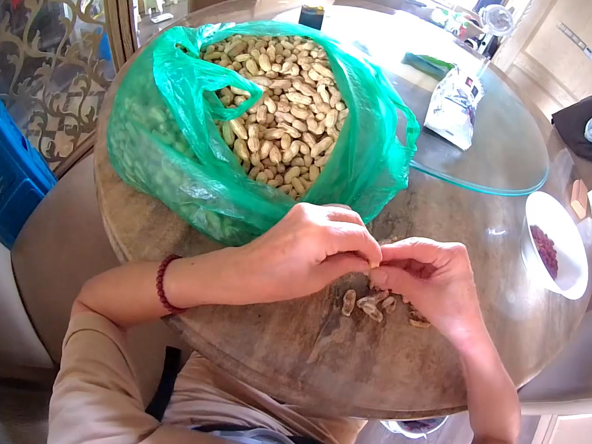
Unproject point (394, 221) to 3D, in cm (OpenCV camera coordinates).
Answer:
(13.0, -0.1, 34.2)

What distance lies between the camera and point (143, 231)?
0.971 feet

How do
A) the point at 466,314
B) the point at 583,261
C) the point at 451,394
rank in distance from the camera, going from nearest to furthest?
the point at 466,314 < the point at 451,394 < the point at 583,261

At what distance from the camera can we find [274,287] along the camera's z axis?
192 mm

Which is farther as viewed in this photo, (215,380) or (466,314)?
(215,380)

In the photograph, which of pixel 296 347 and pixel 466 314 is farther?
pixel 296 347

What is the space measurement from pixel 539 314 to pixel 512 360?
0.364 ft

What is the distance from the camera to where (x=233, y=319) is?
0.869 feet

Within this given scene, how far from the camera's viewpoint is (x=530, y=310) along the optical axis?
291 millimetres

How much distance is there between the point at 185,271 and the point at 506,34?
8.252 feet

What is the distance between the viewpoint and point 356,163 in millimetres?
265

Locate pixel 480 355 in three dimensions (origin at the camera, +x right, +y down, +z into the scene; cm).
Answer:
(16.4, 12.6, 18.2)

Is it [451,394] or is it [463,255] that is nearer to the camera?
[463,255]

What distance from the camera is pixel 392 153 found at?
29.3 cm

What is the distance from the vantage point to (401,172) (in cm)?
29.5

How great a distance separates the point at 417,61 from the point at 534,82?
1.908 m

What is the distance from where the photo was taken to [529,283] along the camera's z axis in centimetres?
31.5

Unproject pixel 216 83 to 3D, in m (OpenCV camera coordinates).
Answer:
(-0.074, -0.119, 0.208)

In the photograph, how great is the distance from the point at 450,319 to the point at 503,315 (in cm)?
20.5

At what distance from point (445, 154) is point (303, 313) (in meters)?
0.355

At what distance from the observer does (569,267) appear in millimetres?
292

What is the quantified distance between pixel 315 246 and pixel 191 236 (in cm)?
18.3

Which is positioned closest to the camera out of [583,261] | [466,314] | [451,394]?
[466,314]
